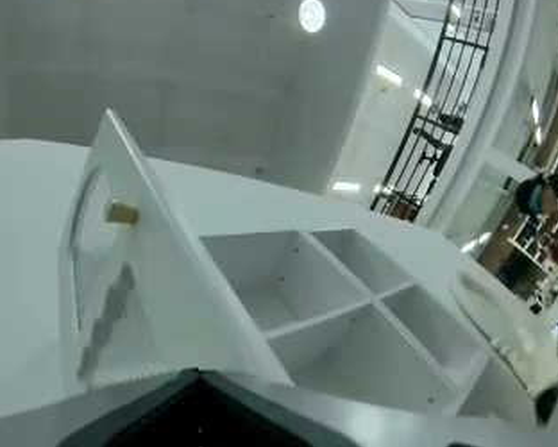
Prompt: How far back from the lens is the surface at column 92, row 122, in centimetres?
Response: 356.1

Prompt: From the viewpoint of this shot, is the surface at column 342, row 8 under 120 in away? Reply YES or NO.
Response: NO

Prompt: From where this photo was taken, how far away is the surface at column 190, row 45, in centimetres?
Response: 383.8

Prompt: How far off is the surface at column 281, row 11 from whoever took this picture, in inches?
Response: 167.5

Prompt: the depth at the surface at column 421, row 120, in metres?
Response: 5.114

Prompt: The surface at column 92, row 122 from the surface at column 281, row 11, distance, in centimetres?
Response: 386.2

